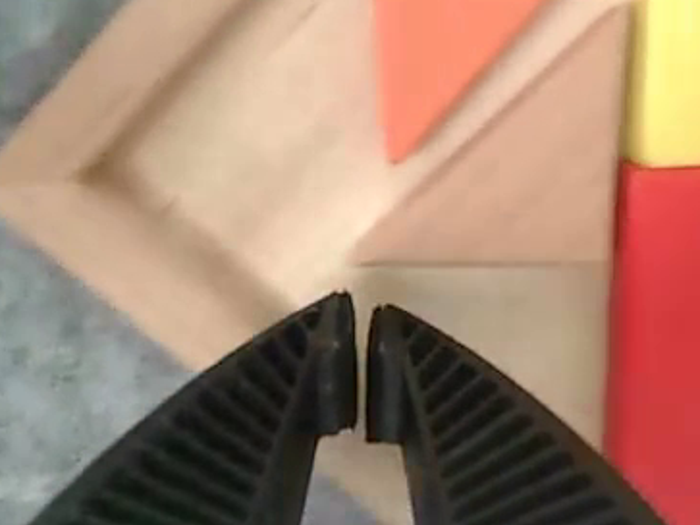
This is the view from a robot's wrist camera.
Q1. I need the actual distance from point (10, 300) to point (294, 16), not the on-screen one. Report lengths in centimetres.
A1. 5.9

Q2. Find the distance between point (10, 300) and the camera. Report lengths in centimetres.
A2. 13.2

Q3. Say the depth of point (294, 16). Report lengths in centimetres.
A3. 11.6

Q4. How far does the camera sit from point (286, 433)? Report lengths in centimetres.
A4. 10.1

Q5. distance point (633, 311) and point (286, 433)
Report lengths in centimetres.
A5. 5.4

